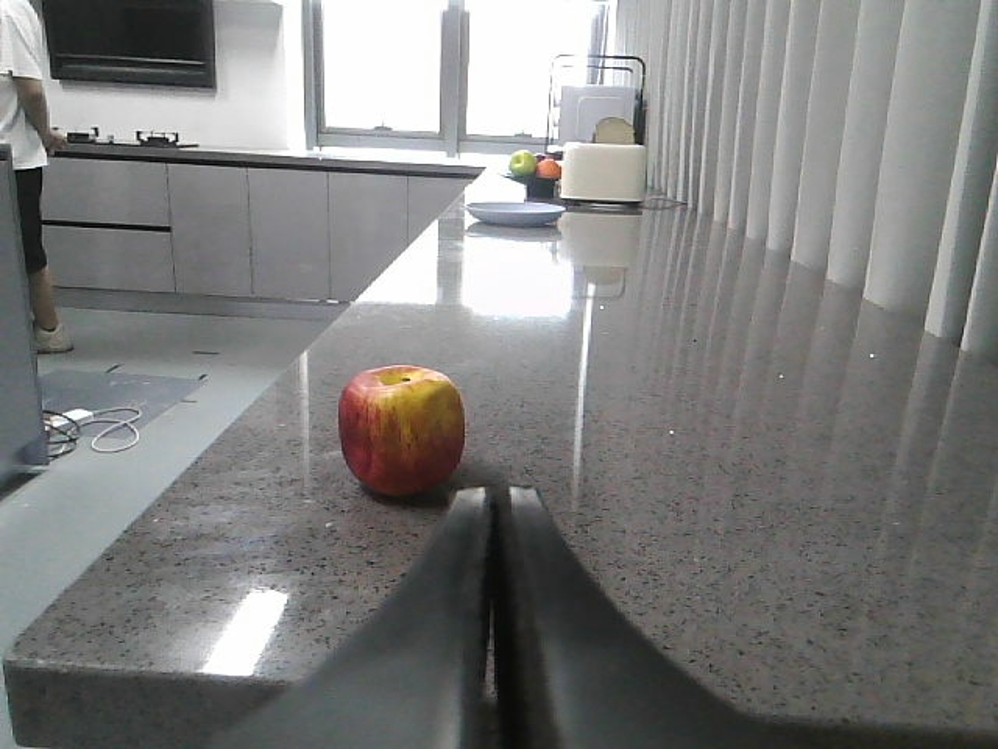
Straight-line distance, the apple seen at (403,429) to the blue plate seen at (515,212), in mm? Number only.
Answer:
1258
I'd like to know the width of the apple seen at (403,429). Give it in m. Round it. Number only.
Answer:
0.07
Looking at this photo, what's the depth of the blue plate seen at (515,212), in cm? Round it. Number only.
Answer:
163
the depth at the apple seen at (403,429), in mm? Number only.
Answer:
415
